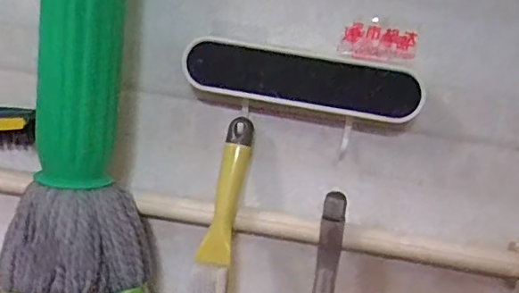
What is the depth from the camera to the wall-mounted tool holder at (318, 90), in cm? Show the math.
Edges: (181, 64), (423, 105)
Real size parallel to the image plane ≈ 22.5 cm
Size in pixels = sqrt((423 - 181)^2 + (105 - 64)^2) = 245 px
Focal length ≈ 530 px
Depth = focal length * real size / size in pixels = 530 * 22.5 / 245 = 48.7 cm
